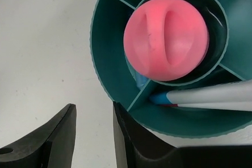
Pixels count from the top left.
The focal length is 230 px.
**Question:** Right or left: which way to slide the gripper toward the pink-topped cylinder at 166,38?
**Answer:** Right

